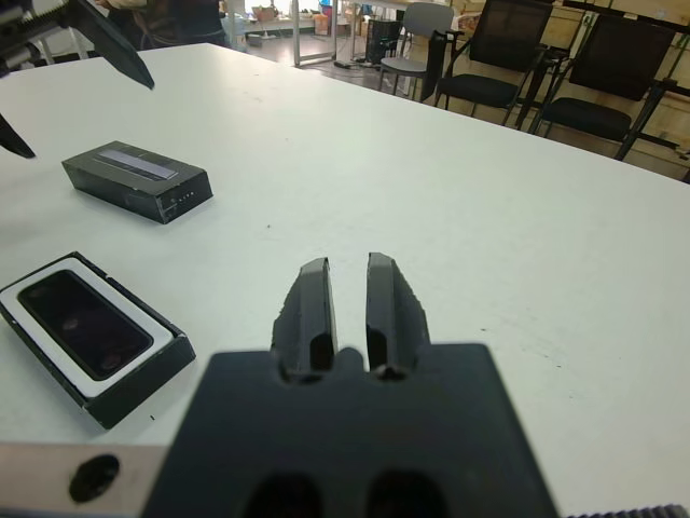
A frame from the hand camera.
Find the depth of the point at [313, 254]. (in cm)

25.5 cm

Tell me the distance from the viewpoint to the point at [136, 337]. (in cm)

16.1 cm

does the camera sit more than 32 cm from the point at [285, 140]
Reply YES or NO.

YES

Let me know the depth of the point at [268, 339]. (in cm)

19.1 cm

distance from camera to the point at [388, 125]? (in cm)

50.6 cm

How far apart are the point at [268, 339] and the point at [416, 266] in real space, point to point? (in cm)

13.0 cm

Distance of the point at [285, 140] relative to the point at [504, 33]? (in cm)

245.1 cm

